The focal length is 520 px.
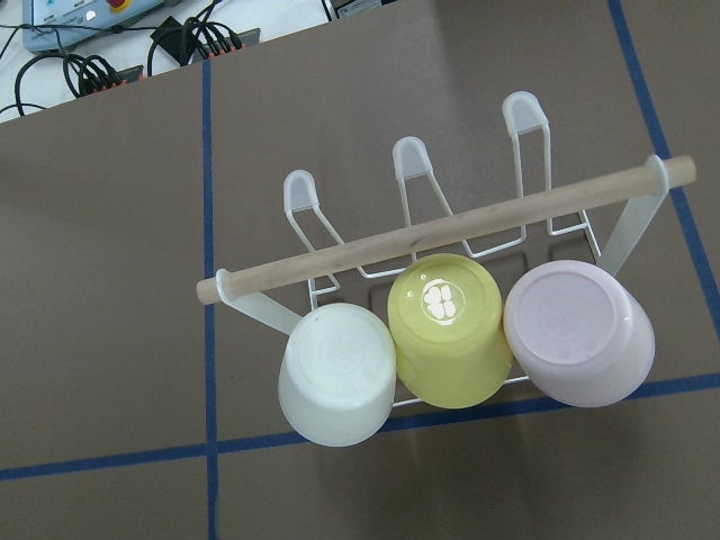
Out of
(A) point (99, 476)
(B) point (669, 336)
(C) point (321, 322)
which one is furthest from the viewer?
(A) point (99, 476)

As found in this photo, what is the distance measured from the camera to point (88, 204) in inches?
21.53

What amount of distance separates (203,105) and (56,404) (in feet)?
1.073

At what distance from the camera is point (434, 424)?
39.5 cm

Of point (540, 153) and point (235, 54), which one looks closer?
point (540, 153)

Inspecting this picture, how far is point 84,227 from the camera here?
21.21 inches

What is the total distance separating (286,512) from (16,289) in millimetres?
369

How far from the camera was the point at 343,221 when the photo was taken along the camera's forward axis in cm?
46.4

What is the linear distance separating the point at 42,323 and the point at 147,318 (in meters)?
0.122

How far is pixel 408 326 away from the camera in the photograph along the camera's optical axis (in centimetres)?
25.6

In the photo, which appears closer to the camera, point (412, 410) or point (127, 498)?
point (412, 410)

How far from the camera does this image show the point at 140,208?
52.8cm

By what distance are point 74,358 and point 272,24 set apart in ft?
1.566

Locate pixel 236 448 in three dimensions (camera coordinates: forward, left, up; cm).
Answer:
(43.0, 10.3, -14.9)

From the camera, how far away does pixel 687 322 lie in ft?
1.217

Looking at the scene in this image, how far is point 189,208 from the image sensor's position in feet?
1.679

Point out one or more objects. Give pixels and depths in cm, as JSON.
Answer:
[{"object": "rack", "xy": [411, 155], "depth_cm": 28.9}, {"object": "pale wooden rod", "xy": [450, 231], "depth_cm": 25.2}, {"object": "white cup", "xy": [335, 377], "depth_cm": 26.0}, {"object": "pink cup", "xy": [579, 331], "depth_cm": 23.4}, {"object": "yellow cup", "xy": [449, 343], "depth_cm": 24.8}]

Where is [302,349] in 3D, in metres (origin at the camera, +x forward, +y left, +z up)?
(0.266, 0.030, -0.041)
